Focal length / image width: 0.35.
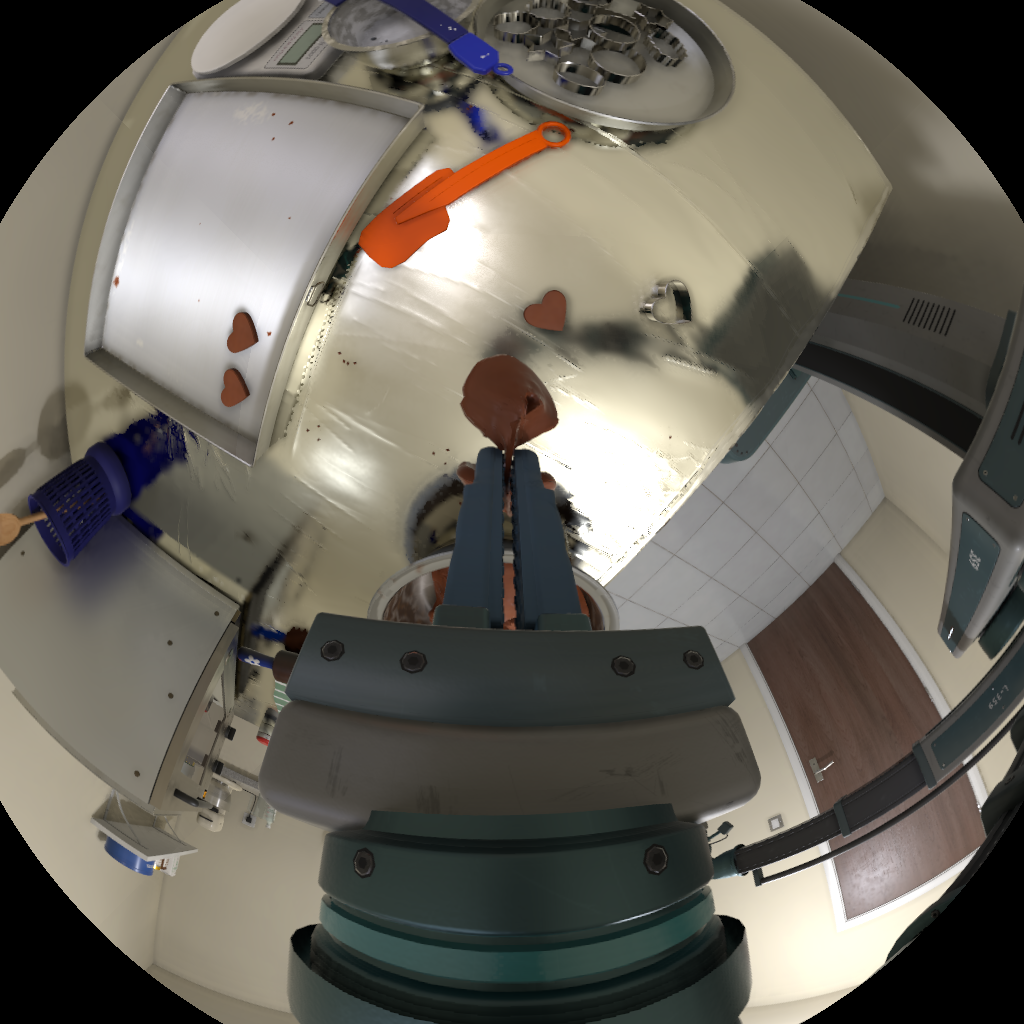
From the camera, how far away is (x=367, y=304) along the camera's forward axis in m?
0.244

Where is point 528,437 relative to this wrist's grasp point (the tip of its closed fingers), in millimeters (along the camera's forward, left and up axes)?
(-7, -10, 11)

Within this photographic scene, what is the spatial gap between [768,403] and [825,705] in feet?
5.640

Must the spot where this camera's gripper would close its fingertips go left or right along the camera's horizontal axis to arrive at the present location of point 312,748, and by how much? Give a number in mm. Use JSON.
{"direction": "left", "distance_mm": 27}

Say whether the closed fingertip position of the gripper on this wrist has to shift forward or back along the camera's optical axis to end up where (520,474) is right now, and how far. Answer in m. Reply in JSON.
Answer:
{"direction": "back", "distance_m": 0.027}

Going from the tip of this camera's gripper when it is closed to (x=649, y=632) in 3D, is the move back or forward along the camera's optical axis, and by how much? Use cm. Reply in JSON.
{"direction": "back", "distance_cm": 10.2}

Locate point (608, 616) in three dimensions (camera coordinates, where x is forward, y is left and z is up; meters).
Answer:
(0.329, -0.095, -0.103)

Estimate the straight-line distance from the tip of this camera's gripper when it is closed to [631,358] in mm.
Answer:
189

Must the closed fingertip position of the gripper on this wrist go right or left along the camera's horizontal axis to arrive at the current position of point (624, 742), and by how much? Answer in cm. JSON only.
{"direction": "right", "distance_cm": 1.9}

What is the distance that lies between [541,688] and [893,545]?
7.901 ft

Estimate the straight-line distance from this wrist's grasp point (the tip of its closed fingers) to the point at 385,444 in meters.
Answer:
0.194

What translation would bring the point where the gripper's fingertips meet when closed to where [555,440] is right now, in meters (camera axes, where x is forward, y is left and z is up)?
(0.153, -0.042, 0.043)

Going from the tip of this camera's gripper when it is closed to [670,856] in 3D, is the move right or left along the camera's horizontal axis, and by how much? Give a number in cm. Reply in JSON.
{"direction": "right", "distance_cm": 2.0}

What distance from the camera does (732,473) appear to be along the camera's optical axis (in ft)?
3.927

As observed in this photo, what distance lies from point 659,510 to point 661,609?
4.764 ft

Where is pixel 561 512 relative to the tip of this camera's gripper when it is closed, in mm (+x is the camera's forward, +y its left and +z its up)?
(196, -53, -23)

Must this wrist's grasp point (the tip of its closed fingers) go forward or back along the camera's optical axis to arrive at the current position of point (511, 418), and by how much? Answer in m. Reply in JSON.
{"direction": "back", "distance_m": 0.018}

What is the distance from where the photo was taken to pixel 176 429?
284 millimetres

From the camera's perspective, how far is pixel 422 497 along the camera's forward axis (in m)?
0.349

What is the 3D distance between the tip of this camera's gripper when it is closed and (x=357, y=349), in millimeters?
203
